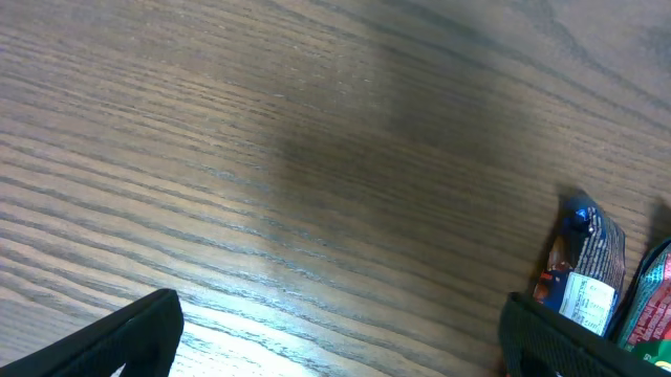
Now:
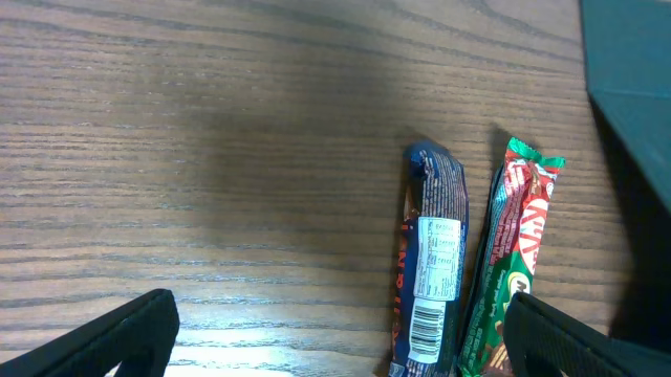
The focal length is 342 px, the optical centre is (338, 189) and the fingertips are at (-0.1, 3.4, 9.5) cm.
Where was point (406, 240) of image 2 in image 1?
[547, 290]
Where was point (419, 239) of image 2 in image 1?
[566, 294]
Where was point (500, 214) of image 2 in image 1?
[651, 294]
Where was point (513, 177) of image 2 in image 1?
out of view
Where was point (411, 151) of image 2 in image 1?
[577, 204]
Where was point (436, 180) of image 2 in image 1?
[601, 241]
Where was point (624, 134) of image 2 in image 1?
out of view
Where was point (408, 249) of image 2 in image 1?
[547, 300]
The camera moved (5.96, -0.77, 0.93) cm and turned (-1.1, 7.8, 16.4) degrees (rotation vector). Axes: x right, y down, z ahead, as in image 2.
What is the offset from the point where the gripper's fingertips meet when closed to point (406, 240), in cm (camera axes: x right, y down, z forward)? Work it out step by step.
Same point in image 1: (547, 290)
Lens distortion: small
Without the rotation = (547, 290) rotated by (1.1, -7.8, -16.4) degrees = (505, 224)
Parallax in x = 505 - 406 = 99 px
Pixels from centre = 505 - 338 = 167 px
Depth = (focal length · move right - pixels from centre · move ahead) / parallax = (342 · 5.96 - 167 · 0.93) / 99 = (2038.32 - 155.31) / 99 = 1883.01 / 99 = 19.0 cm
Right of the camera = (x - centre x) · depth / focal length = (406 - 338) · 19.0 / 342 = 3.8 cm
Down from the camera = (y - centre y) · depth / focal length = (240 - 189) · 19.0 / 342 = 2.8 cm
From the fingertips = (right, down, depth) - fingertips = (3.8, 2.8, 19.0) - (-0.1, 3.4, 9.5) = (3.9, -0.6, 9.5) cm
Would the fingertips close on that exact spot? no
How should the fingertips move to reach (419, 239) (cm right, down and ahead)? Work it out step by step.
Same point in image 1: (566, 294)
Lens distortion: small
Without the rotation = (566, 294) rotated by (1.1, -7.8, -16.4) degrees = (521, 222)
Parallax in x = 521 - 419 = 102 px
Pixels from centre = 521 - 338 = 183 px
Depth = (focal length · move right - pixels from centre · move ahead) / parallax = (342 · 5.96 - 183 · 0.93) / 102 = (2038.32 - 170.19) / 102 = 1868.13 / 102 = 18.3 cm
Right of the camera = (x - centre x) · depth / focal length = (419 - 338) · 18.3 / 342 = 4.3 cm
Down from the camera = (y - centre y) · depth / focal length = (239 - 189) · 18.3 / 342 = 2.7 cm
From the fingertips = (right, down, depth) - fingertips = (4.3, 2.7, 18.3) - (-0.1, 3.4, 9.5) = (4.4, -0.7, 8.8) cm
Would the fingertips close on that exact spot? no
